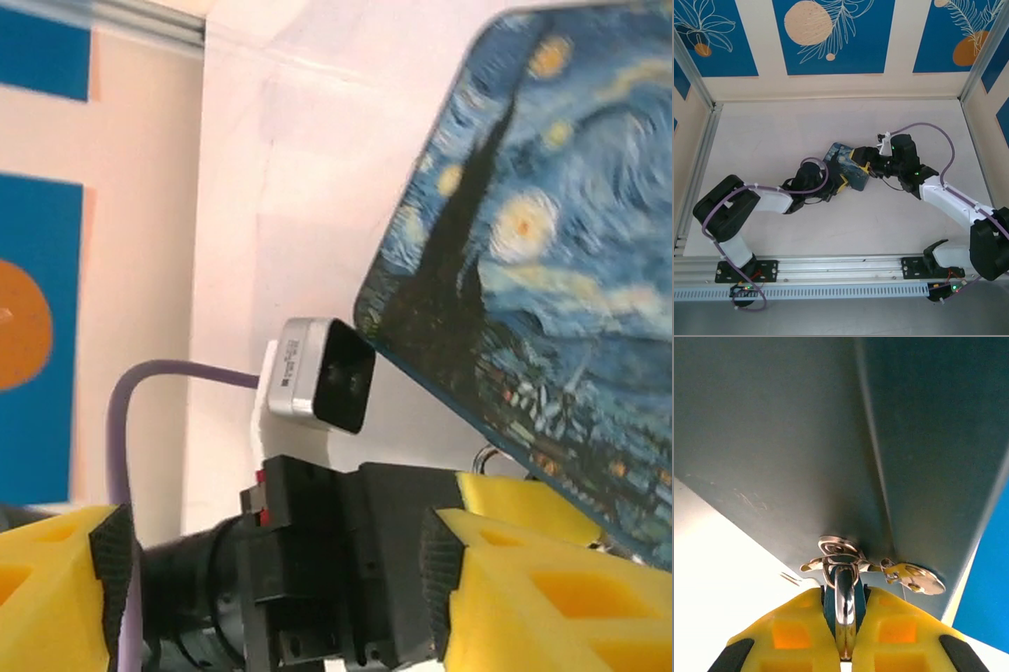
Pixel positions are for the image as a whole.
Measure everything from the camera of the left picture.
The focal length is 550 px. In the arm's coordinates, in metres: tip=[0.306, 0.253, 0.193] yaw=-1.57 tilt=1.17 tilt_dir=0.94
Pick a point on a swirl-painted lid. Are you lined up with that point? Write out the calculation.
Swirl-painted lid: pixel (580, 252)
Going straight down, the gripper lands at: (638, 487)
Gap right in the image ≈ -0.011 m
Gap up in the image ≈ 0.065 m
Image right, in the arm's axes = (cos(yaw), sin(yaw)) = (cos(-1.57), sin(-1.57)) = (0.001, -1.000)
Image up, in the arm's axes = (-sin(yaw), cos(yaw)) = (1.000, 0.001)
Move = gap right · image right + gap up · image up = -0.011 · (0.001, -1.000) + 0.065 · (1.000, 0.001) = (0.065, 0.011) m
Target = tip + move = (0.306, 0.253) + (0.065, 0.011) = (0.371, 0.264) m
Length of the move = √(0.065² + 0.011²) = 0.066 m
Lined up (within 0.02 m)? 0.066 ≥ 0.02, so no
